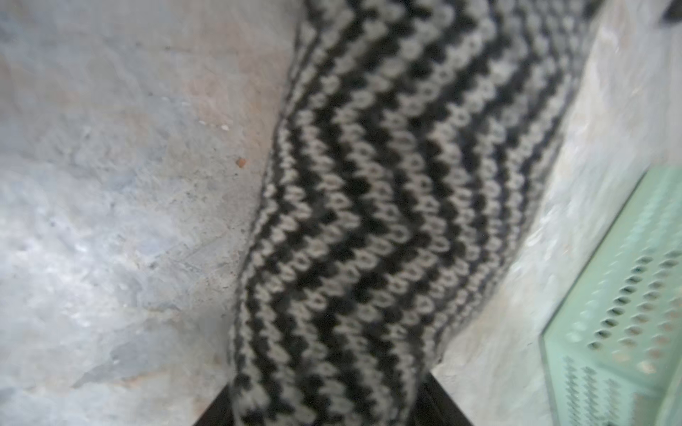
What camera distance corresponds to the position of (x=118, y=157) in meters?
0.073

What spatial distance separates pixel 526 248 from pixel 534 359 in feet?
0.456

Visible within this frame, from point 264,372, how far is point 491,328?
216 millimetres

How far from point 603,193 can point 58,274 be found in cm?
45.2

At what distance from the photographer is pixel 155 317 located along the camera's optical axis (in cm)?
8.4

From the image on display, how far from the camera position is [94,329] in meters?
0.076

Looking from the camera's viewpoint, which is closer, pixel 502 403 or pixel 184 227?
pixel 184 227

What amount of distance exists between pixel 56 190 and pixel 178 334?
0.184ft

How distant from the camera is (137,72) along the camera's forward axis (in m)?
0.072

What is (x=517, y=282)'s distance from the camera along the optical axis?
0.214 m

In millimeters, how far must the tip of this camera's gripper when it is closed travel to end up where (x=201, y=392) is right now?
56

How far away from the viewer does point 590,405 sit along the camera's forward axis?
0.825ft

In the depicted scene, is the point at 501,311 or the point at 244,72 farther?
the point at 501,311

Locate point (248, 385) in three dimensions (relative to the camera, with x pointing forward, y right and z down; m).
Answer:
(0.061, -0.022, 0.040)

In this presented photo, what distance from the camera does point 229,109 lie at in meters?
0.085

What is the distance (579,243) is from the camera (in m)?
0.267

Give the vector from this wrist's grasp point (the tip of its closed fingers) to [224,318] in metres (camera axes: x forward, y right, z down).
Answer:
(0.001, -0.045, -0.013)

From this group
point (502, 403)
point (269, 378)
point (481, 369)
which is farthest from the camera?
point (502, 403)

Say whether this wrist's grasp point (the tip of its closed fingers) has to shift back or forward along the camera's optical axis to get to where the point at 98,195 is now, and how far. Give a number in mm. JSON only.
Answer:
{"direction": "back", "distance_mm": 23}

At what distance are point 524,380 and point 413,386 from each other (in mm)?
295

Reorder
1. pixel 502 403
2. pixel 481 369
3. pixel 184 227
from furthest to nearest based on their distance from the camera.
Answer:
1. pixel 502 403
2. pixel 481 369
3. pixel 184 227

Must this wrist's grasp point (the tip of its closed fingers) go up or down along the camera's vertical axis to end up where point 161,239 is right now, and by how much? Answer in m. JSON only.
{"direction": "up", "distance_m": 0.044}

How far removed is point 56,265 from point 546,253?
1.092ft

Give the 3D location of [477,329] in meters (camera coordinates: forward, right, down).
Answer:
(0.194, 0.117, 0.084)

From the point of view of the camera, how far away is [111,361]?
80 millimetres

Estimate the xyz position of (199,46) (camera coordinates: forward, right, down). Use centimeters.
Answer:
(7.8, -4.4, -5.3)

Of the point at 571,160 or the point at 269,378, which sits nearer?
the point at 269,378
